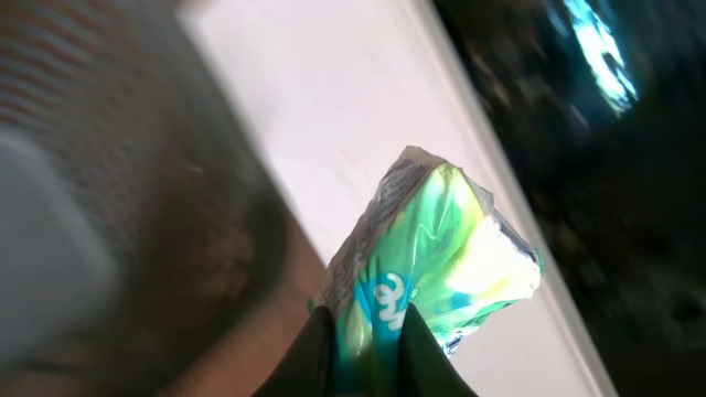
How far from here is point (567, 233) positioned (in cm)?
56.4

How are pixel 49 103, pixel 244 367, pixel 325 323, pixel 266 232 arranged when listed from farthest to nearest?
pixel 266 232, pixel 244 367, pixel 49 103, pixel 325 323

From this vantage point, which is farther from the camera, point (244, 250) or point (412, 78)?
point (244, 250)

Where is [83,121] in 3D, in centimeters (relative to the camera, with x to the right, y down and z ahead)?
(-34.2, -9.7, 44.4)

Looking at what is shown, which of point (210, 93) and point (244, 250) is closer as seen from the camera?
point (244, 250)

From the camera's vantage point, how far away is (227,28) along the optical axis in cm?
60.5

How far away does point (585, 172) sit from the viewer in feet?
1.74

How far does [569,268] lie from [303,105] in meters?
0.51

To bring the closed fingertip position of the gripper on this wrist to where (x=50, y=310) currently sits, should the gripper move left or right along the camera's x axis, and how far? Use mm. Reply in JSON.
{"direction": "left", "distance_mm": 300}

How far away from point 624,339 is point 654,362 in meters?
0.06

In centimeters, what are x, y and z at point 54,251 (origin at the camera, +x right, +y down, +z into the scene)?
(-31.1, 5.4, 36.5)

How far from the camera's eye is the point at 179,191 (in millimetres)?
521

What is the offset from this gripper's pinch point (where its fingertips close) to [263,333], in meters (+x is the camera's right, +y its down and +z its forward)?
(-0.143, 0.174, 0.456)

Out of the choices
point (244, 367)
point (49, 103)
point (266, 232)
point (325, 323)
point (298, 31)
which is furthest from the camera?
point (266, 232)

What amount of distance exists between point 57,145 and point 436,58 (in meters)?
0.47

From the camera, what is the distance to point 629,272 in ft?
1.80

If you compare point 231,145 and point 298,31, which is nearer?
point 298,31

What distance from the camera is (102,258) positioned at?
398 mm

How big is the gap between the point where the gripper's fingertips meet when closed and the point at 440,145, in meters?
0.45

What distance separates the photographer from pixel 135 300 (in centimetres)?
43.2

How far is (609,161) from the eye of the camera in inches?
20.20

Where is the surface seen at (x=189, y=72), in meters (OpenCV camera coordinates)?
(-0.280, -0.213, 0.597)

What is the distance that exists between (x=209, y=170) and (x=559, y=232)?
0.57 metres

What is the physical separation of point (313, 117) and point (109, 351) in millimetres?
417

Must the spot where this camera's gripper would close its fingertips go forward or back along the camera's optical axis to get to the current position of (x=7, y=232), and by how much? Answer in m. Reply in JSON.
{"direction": "forward", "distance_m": 0.247}

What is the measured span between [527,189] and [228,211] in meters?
0.48

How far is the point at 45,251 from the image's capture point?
1.179ft
